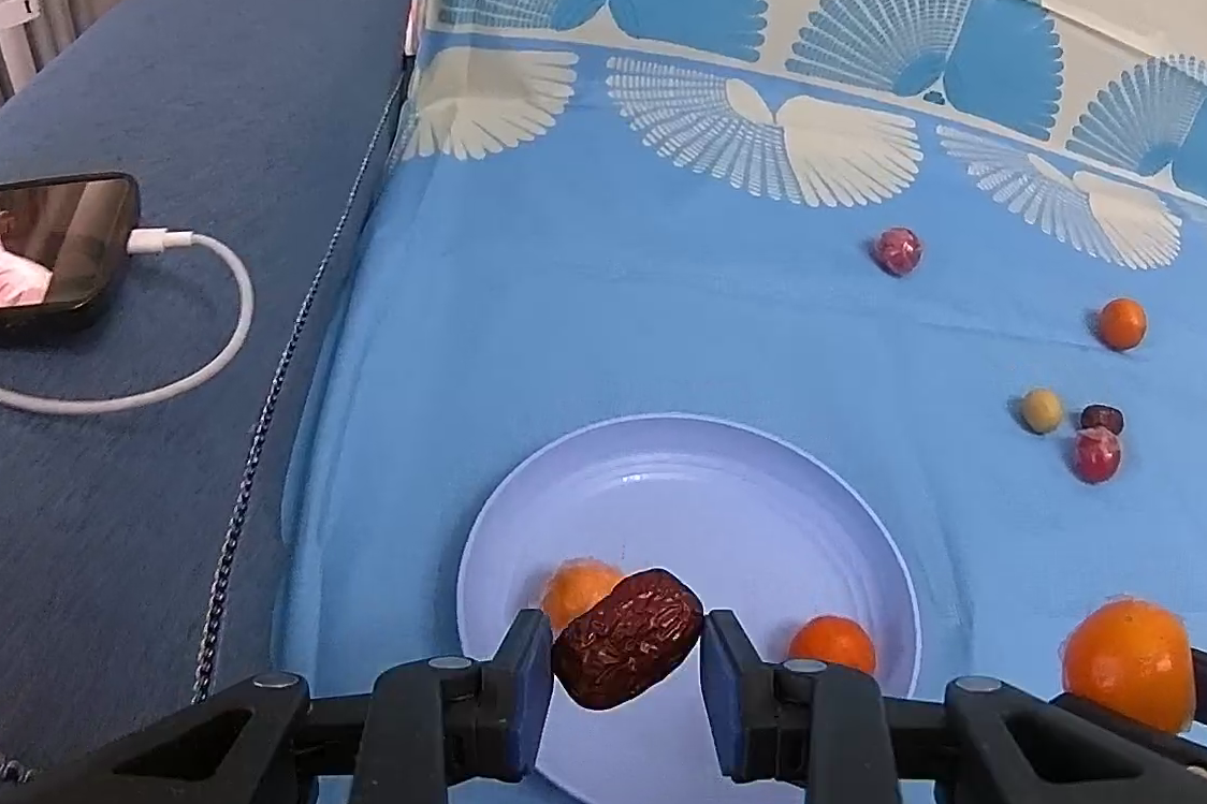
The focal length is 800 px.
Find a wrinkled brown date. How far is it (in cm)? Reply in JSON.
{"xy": [633, 640], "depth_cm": 14.3}
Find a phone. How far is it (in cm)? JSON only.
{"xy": [6, 262], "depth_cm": 19.6}
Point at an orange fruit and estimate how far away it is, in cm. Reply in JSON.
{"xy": [1128, 655], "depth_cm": 15.3}
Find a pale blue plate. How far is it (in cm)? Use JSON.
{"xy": [722, 505], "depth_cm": 37.2}
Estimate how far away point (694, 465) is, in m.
0.38
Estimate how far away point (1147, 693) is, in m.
0.15
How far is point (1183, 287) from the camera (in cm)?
57.0
